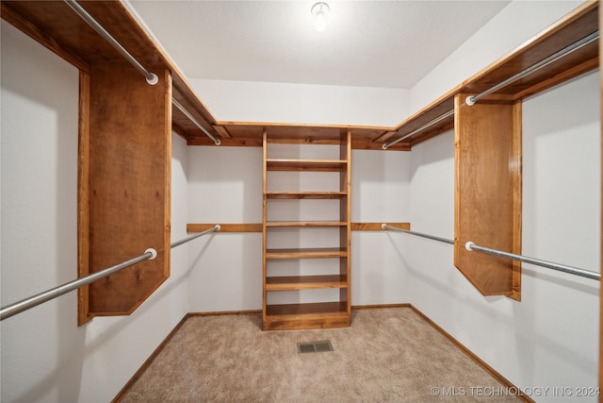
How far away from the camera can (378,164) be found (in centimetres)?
279

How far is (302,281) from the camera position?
2422mm

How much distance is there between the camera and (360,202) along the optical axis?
109 inches

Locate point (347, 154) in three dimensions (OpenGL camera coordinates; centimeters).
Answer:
(48, 50, -233)

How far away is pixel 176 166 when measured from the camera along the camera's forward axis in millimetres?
2262

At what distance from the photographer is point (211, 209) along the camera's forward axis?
2598 mm

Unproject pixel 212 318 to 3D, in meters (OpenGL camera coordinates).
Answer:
(-1.02, -1.34, -2.52)

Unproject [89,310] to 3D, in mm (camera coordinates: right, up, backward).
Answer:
(-1172, -606, -1220)

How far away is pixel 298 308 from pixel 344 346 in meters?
0.67

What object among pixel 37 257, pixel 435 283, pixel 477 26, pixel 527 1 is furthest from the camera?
pixel 435 283

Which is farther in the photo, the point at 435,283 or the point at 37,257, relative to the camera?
the point at 435,283

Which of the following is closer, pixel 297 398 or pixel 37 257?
pixel 37 257

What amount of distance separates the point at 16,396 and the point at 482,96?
9.16ft

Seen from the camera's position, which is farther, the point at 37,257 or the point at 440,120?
the point at 440,120

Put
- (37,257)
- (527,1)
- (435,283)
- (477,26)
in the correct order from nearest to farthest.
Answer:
(37,257) < (527,1) < (477,26) < (435,283)

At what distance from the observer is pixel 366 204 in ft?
9.13

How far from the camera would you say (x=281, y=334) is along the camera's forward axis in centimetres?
220

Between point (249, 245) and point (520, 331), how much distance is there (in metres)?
2.44

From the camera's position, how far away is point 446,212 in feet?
7.22

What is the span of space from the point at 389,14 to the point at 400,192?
184 cm

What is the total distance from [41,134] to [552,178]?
108 inches

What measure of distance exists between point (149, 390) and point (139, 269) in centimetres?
104

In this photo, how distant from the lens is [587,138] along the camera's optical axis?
1.18 metres
